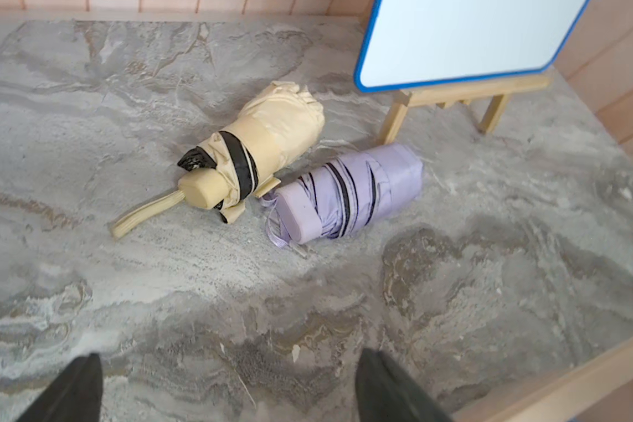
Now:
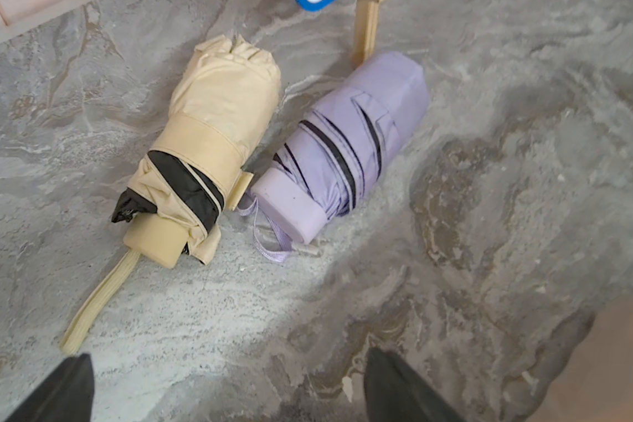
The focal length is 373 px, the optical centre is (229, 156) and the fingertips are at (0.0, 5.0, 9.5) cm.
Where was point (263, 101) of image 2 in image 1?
[307, 135]
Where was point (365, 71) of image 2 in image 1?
[382, 149]
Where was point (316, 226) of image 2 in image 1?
[313, 233]
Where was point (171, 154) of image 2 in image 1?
[236, 137]
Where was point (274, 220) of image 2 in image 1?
[283, 219]
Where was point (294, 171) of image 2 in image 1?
[311, 190]
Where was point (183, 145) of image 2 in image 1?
[245, 135]
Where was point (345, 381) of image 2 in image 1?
[295, 347]
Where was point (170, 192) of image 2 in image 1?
[228, 159]
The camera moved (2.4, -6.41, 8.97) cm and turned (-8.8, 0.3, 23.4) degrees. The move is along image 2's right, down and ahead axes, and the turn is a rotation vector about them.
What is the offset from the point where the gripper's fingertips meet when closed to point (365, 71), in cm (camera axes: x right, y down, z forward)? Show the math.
Same point in image 1: (382, 149)
Lens distortion: small, but non-square pixels can throw off triangulation
Depth by eye ≈ 28.4 cm
Right of the camera ≈ 10.4 cm
Down from the camera ≈ -6.1 cm
Offset = (right, down, depth) − fingertips = (10.4, -6.1, 28.4) − (0.0, 5.0, 9.5) = (10.4, -11.1, 18.9) cm
Is that point where the fingertips would close? no
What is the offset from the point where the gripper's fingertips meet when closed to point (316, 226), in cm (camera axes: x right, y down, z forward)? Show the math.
Same point in image 1: (313, 233)
Lens distortion: small
With the camera's turn undone = (313, 233) rotated by (8.8, -0.3, -23.4) degrees = (322, 138)
Shift in y = 138 − 226 = -88 px
Pixels from centre = 138 − 156 = -18 px
Depth = (focal length × move down − pixels from centre × move ahead) / shift = (373 × (-6.41) − (-18) × 8.97) / (-88) = (-2390.93 − (-161.46)) / (-88) = -2229.47 / (-88) = 25.3 cm
Right of the camera ≈ 5.9 cm
Down from the camera ≈ 4.5 cm
Offset = (right, down, depth) − fingertips = (5.9, 4.5, 25.3) − (0.0, 5.0, 9.5) = (5.9, -0.5, 15.8) cm
Is that point where the fingertips would close? no
